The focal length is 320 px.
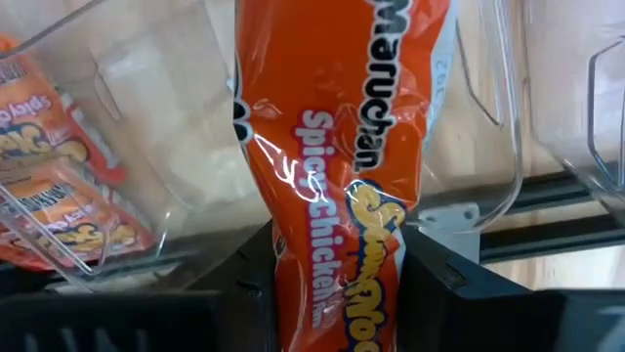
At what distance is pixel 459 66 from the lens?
0.221m

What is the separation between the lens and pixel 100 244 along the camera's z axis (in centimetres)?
25.9

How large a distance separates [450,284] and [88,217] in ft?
0.860

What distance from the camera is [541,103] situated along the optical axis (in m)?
0.230

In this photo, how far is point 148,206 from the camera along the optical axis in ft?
0.936

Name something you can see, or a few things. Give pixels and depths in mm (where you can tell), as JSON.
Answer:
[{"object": "clear bin", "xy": [127, 147]}, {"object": "red-orange Maruchan packet", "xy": [337, 147], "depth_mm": 60}]

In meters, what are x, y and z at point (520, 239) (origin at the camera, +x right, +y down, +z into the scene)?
(0.182, 0.054, 0.271)

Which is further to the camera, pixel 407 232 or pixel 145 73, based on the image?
pixel 145 73

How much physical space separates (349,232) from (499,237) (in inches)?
10.44

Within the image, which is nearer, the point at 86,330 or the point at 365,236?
the point at 86,330

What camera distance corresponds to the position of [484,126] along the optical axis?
24.1 cm

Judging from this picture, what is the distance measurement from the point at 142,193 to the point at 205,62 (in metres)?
0.133

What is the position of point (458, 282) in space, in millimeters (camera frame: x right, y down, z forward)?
(29, 20, 61)

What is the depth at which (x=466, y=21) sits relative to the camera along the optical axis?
8.19 inches

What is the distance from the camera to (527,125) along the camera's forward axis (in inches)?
9.40

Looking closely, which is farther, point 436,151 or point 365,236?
point 436,151

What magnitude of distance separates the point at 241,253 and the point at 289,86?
4.0cm

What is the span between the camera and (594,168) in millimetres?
252
